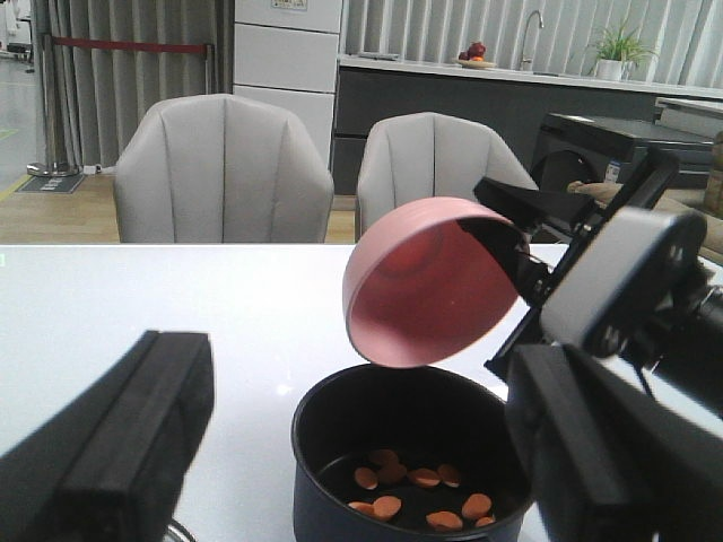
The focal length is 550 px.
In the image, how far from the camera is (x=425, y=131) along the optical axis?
1.44m

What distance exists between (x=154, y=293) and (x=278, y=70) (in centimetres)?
260.8

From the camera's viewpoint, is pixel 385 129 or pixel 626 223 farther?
pixel 385 129

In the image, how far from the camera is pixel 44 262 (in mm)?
764

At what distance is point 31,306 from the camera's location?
2.154 ft

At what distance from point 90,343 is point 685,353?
0.56 metres

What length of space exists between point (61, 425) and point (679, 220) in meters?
0.23

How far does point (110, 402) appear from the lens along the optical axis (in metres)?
0.08

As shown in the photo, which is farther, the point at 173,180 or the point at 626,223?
the point at 173,180

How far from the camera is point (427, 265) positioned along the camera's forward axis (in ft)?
1.33

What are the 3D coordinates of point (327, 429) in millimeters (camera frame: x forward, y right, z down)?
(443, -28, 147)

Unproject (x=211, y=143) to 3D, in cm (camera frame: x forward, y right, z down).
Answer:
(132.1, -35.8, -24.2)

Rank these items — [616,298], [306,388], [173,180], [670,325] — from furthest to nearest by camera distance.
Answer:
[173,180], [306,388], [670,325], [616,298]

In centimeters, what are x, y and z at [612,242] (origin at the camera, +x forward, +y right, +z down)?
(23.9, 10.7, -0.2)

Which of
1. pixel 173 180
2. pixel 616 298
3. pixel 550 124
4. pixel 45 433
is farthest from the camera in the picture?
pixel 550 124

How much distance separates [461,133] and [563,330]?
125.7cm

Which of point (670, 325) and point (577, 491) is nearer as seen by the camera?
point (577, 491)

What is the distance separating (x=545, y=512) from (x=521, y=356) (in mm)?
25

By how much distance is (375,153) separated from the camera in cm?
134.1

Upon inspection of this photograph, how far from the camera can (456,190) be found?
144.3cm

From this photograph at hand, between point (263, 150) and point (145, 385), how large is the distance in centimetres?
128.8

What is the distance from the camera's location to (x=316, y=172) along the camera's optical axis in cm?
129.7

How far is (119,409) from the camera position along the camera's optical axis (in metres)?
0.08
